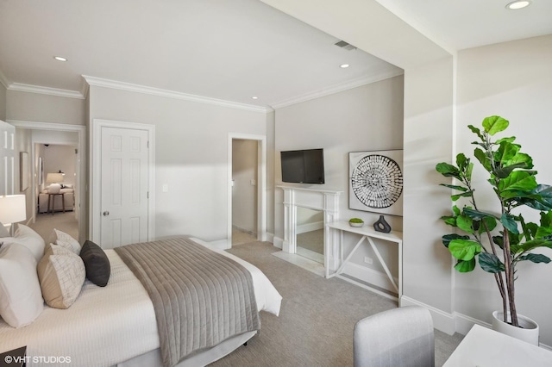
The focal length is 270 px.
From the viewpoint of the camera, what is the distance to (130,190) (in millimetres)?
4016

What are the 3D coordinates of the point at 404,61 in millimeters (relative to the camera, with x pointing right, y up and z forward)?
(1237, 1171, 2590)

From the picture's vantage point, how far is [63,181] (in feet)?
32.6

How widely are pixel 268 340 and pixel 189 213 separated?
2.77 meters

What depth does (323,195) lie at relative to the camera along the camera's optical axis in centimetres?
416

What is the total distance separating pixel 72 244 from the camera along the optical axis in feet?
7.68

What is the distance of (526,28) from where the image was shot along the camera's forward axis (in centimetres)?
204

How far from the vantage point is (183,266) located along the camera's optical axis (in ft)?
7.89

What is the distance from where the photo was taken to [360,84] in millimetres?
3668

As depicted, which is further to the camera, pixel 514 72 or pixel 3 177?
pixel 3 177

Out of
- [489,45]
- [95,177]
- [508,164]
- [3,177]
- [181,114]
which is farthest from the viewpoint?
[181,114]

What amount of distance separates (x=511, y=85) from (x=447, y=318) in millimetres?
2163

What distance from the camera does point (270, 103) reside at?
5059 mm

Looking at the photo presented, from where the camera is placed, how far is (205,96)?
180 inches

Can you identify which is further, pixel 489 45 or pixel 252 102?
pixel 252 102

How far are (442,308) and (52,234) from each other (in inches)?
144

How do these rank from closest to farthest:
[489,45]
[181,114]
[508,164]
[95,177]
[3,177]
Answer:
[508,164], [489,45], [3,177], [95,177], [181,114]

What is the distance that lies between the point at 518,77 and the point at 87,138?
5.24 meters

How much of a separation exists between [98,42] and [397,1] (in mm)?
2696

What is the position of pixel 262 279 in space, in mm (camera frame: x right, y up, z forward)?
(-118, -848, 2381)

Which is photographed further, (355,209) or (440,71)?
(355,209)

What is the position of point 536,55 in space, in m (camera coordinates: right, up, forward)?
(2.09, 1.03, 2.17)

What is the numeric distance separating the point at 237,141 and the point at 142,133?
280cm
